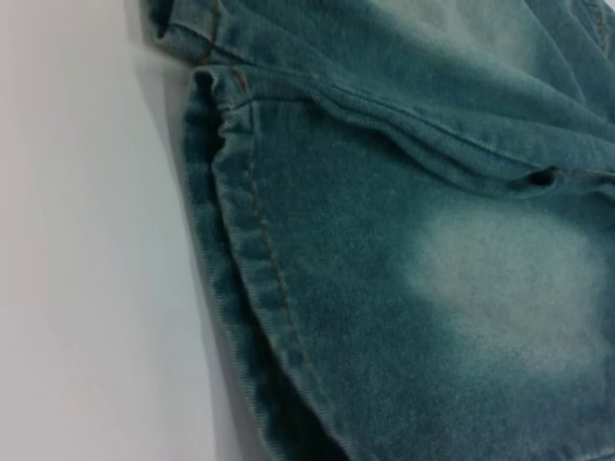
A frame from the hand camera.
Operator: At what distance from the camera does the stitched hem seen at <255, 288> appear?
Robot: 0.191 m.
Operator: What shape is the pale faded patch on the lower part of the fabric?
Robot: It is a roughly rounded blotch with soft, uneven edges.
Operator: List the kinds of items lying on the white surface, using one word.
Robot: Denim
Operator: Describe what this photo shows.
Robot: A piece of faded blue denim clothing lies on a plain white surface. Its edges are folded and stitched, and the fabric has a pale worn patch. The garment runs out of view at the right side of the photo.
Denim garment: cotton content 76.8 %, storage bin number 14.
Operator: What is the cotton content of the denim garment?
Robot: 76.8 %
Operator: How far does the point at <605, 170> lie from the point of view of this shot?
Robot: 0.350 m.
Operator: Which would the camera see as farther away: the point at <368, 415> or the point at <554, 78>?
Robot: The point at <554, 78>.
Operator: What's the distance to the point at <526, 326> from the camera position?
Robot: 0.292 m.
